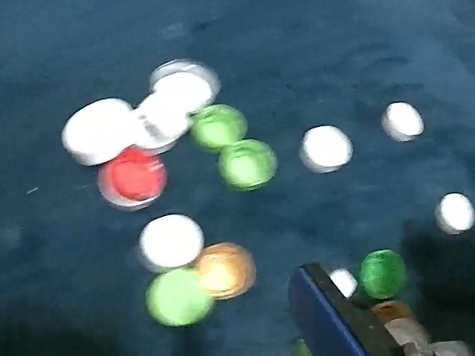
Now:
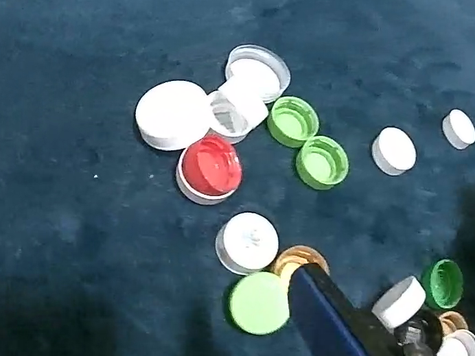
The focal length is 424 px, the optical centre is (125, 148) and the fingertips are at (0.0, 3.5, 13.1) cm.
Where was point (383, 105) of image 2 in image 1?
[315, 105]
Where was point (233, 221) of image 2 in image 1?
[152, 224]
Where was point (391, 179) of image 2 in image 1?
[323, 175]
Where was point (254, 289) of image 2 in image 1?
[176, 285]
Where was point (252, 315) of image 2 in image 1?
[173, 309]
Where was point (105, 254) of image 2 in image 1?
[41, 259]
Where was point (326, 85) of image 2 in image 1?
[254, 90]
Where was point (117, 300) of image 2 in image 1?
[52, 299]
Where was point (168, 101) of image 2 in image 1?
[94, 119]
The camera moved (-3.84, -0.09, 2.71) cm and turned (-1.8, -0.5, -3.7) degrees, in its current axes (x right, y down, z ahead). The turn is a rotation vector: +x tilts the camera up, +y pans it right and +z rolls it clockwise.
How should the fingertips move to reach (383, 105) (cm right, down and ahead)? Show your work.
Same point in image 1: (315, 105)
Lens distortion: too large to triangulate
Estimated depth ≈ 27.3 cm
Right of the camera ≈ 19.2 cm
Down from the camera ≈ -3.2 cm
From the fingertips = (right, down, depth) - fingertips = (19.2, -3.2, 27.3) - (0.0, 3.5, 13.1) = (19.2, -6.7, 14.2) cm
Would closing now pinch that exact spot? no
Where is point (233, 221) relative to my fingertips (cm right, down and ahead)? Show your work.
Same point in image 1: (152, 224)
Lens distortion: small
Without the rotation = (152, 224) rotated by (1.8, 0.5, 3.7) degrees = (151, 212)
Parallax in x = 151 - 233 = -82 px
Pixels from centre = 151 - 125 = 26 px
Depth = (focal length * move right - pixels from centre * move ahead) / parallax = (424 * (-3.84) - 26 * 2.71) / (-82) = (-1628.16 - 70.46) / (-82) = -1698.62 / (-82) = 20.7 cm
Right of the camera ≈ 5.4 cm
Down from the camera ≈ 3.7 cm
From the fingertips = (right, down, depth) - fingertips = (5.4, 3.7, 20.7) - (0.0, 3.5, 13.1) = (5.4, 0.2, 7.6) cm
Would closing now pinch that exact spot? no
